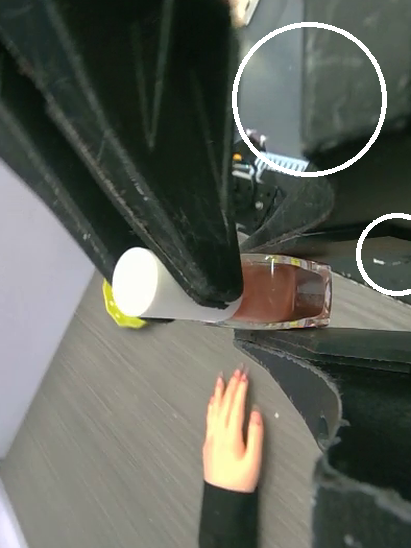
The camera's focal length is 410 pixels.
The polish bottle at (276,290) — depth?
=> about 10.7cm
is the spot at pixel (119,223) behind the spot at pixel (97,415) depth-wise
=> no
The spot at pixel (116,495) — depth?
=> about 63.4cm
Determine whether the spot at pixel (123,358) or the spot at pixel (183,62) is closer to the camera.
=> the spot at pixel (183,62)
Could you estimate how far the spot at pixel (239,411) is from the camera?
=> about 50.5cm
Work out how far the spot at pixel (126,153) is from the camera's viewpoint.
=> about 8.4cm
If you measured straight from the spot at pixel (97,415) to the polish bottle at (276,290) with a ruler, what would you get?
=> about 69.4cm
